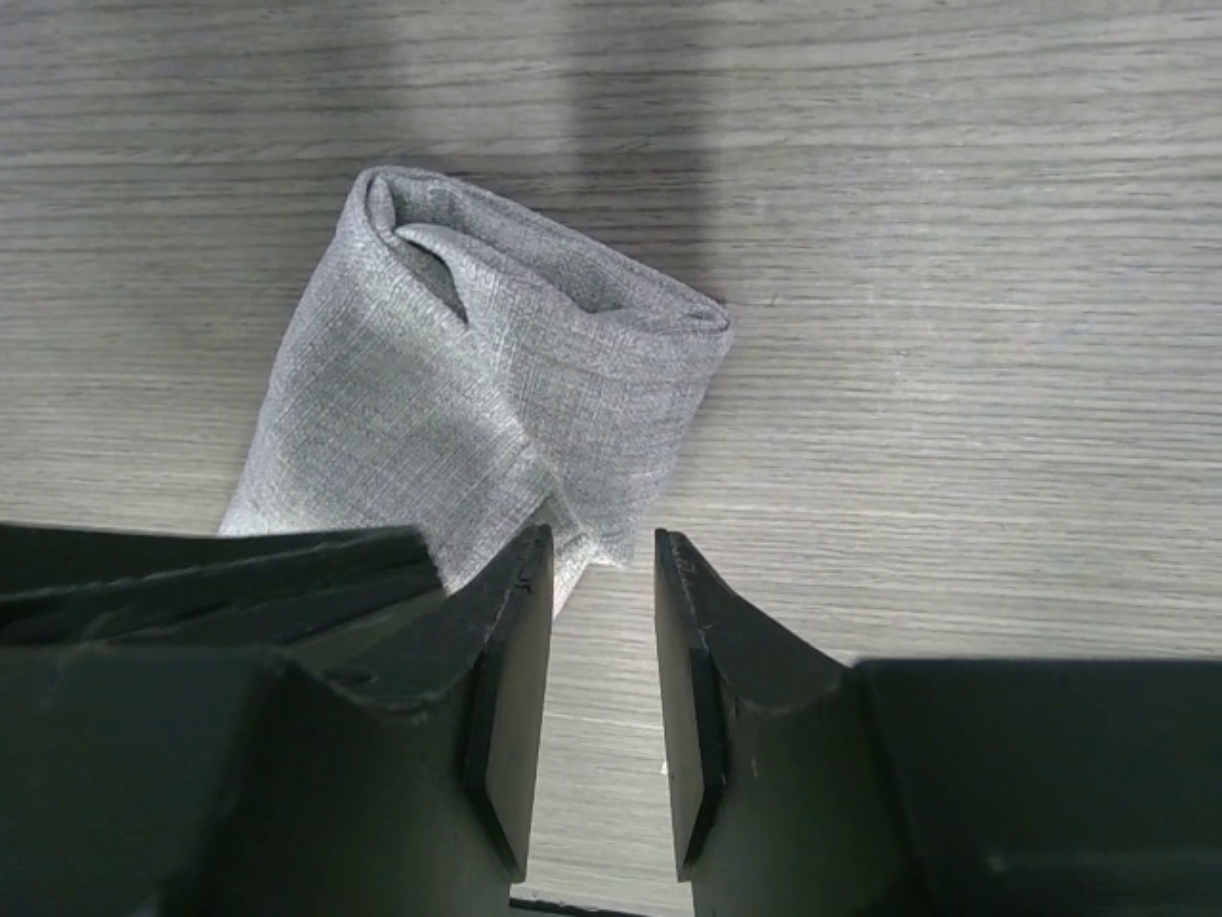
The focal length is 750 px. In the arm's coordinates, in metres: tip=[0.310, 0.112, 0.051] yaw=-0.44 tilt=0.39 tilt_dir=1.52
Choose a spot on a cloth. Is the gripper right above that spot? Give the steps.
Cloth: pixel (485, 373)
Spot straight below the gripper: (609, 515)
Gap right in the picture: about -0.024 m
Gap up in the picture: about 0.031 m
Picture right, in the arm's axes = (cos(yaw), sin(yaw)) = (cos(-0.44), sin(-0.44)) = (0.905, -0.426)
Picture up, in the arm's axes = (-sin(yaw), cos(yaw)) = (0.426, 0.905)
Move = gap right * picture right + gap up * picture up = -0.024 * (0.905, -0.426) + 0.031 * (0.426, 0.905) = (-0.009, 0.038) m
New position = tip + move = (0.310, 0.112) + (-0.009, 0.038) = (0.301, 0.150) m
Length of the move = sqrt((-0.009)^2 + 0.038^2) = 0.039 m
Lined up (within 0.02 m)? 0.039 >= 0.02, so no
